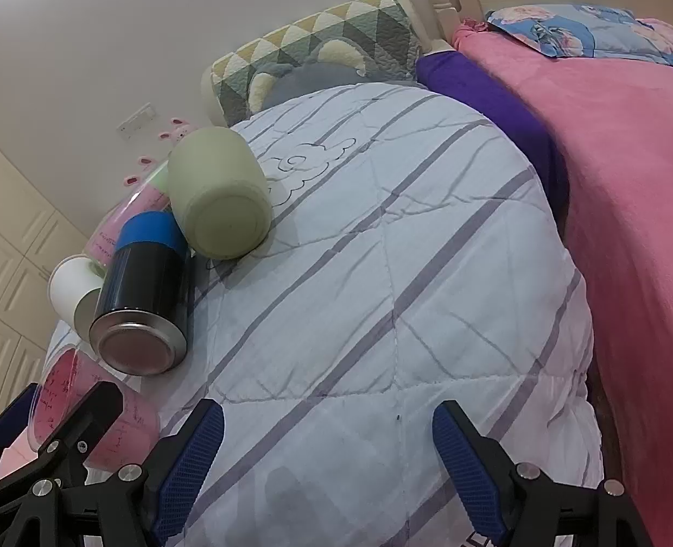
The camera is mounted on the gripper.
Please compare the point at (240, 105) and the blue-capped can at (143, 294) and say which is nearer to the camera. blue-capped can at (143, 294)
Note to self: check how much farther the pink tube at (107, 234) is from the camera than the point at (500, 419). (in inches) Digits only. 5.5
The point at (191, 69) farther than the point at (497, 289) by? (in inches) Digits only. 35.9
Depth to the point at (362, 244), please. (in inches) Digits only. 7.2
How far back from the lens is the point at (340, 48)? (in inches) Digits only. 30.9
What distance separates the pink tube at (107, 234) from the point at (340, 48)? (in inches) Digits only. 32.6
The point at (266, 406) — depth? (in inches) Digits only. 5.6
